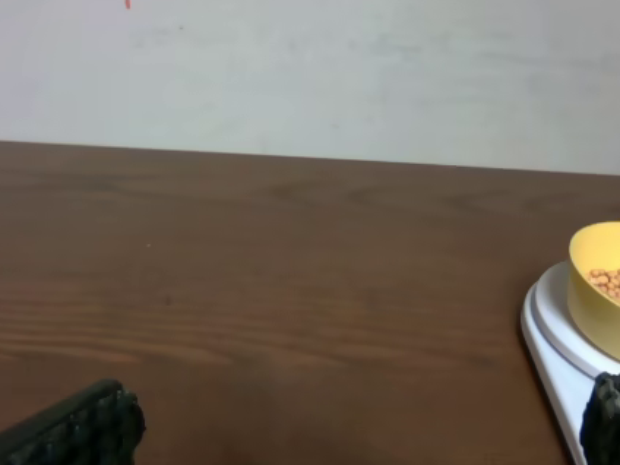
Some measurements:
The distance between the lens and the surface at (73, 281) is 38.7 cm.
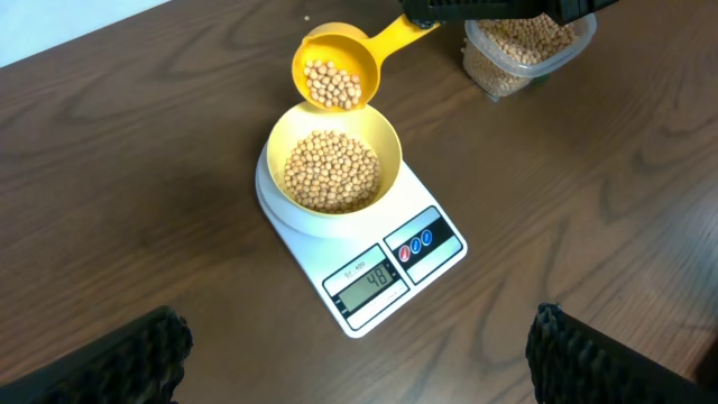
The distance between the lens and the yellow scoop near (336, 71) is 27.0 cm.
